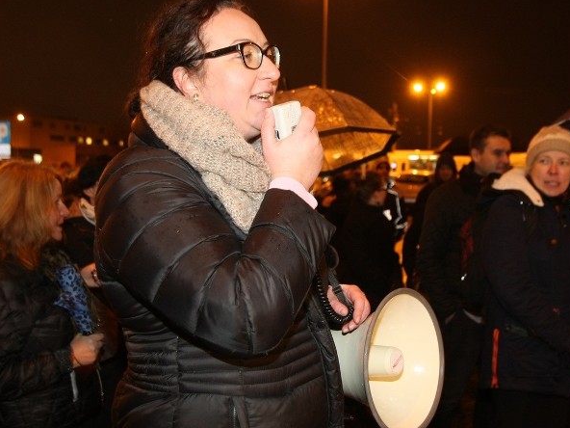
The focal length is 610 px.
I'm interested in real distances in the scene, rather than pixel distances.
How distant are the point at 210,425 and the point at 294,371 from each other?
0.85 ft

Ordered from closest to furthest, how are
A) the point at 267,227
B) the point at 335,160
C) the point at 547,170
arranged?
1. the point at 267,227
2. the point at 547,170
3. the point at 335,160

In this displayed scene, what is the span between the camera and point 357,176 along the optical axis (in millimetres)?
10313

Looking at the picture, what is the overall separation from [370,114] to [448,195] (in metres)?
1.10

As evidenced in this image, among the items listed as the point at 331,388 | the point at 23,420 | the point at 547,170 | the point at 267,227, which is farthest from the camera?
the point at 547,170

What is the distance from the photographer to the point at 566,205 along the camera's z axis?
3354 mm

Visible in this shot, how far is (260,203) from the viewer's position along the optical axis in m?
1.65

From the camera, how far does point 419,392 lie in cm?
204

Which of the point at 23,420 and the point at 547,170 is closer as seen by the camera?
the point at 23,420

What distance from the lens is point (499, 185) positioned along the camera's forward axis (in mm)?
3373

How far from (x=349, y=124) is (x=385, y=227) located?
60.1 inches

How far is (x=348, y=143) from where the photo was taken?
5.47 meters

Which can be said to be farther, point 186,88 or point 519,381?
point 519,381

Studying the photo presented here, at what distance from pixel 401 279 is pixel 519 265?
13.1ft

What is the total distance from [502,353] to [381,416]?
1666 mm

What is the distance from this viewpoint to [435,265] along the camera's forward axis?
4871 millimetres

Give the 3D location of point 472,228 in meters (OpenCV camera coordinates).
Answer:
(1.14, 0.09, 3.63)

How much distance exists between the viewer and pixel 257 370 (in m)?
1.59

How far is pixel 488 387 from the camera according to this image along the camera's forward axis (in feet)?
10.7

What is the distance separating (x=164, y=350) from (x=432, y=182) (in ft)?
24.0

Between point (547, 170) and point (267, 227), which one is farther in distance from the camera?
point (547, 170)

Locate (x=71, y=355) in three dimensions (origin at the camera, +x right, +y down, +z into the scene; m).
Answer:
(-1.01, 0.67, 2.94)

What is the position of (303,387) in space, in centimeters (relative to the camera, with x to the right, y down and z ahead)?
(5, 47, 166)
